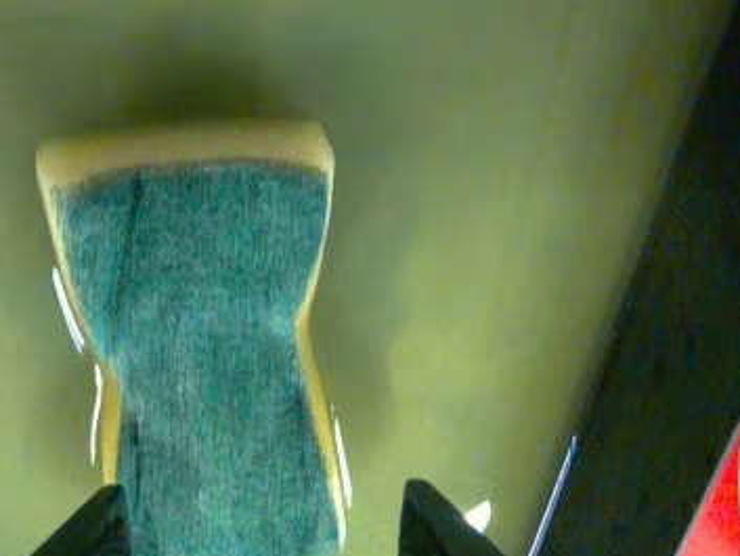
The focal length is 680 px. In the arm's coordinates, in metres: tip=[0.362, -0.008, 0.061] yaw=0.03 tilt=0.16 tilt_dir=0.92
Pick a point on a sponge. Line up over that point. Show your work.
Sponge: pixel (187, 206)
Where the gripper would land: (246, 392)
Offset right in the picture ≈ -0.010 m
Offset up in the picture ≈ 0.036 m
Picture right, in the arm's axes = (cos(yaw), sin(yaw)) = (cos(0.03), sin(0.03)) = (1.000, 0.030)
Picture up, in the arm's axes = (-sin(yaw), cos(yaw)) = (-0.030, 1.000)
Move = offset right * picture right + offset up * picture up = -0.010 * (1.000, 0.030) + 0.036 * (-0.030, 1.000) = (-0.011, 0.036) m
Goal = tip + move = (0.362, -0.008) + (-0.011, 0.036) = (0.351, 0.028) m
Distance to move = sqrt((-0.011)^2 + 0.036^2) = 0.038 m
Already lined up (within 0.02 m)? 0.038 >= 0.02, so no
